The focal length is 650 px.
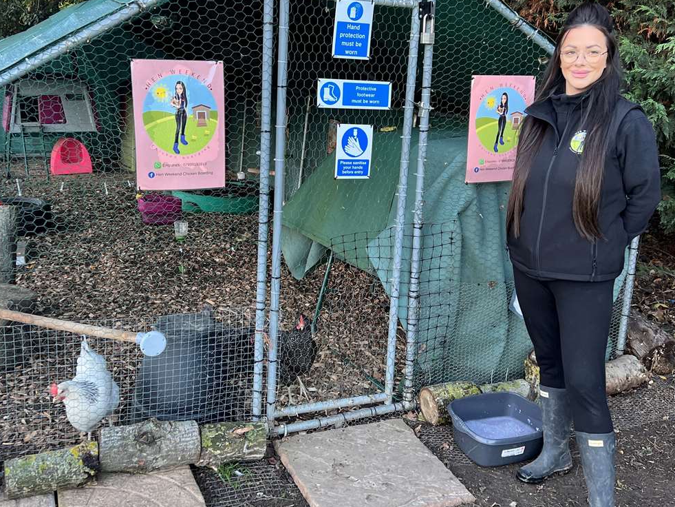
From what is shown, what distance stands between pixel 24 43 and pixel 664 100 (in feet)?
15.7

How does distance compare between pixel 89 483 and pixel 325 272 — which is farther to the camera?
pixel 325 272

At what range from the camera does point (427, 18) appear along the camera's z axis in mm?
3226

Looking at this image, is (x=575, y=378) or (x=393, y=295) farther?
(x=393, y=295)

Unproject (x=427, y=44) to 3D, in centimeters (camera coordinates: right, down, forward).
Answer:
(45, -104, 324)

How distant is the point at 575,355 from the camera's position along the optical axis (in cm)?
267

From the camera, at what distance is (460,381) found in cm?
392

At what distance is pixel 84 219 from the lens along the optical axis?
6704mm

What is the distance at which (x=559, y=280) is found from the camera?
266 cm

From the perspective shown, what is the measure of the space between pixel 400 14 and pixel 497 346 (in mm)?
2102

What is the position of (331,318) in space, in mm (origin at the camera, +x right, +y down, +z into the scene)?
(-47, 485, 4907)

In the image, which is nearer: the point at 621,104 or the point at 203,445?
the point at 621,104

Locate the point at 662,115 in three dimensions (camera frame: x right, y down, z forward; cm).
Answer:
(240, -102, 484)

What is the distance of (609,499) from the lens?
2.76m

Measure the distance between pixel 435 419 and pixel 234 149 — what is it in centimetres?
430

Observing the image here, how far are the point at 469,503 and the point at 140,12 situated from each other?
2.59 metres

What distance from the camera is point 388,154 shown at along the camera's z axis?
4.25 meters

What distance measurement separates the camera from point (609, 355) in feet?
14.4

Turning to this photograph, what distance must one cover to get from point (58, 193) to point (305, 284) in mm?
3351

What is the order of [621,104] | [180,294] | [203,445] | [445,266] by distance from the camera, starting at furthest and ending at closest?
[180,294]
[445,266]
[203,445]
[621,104]

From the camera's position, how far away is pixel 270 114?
2921 millimetres

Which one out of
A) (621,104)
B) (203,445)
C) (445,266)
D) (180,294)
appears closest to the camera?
(621,104)

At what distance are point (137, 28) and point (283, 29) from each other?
3276 millimetres
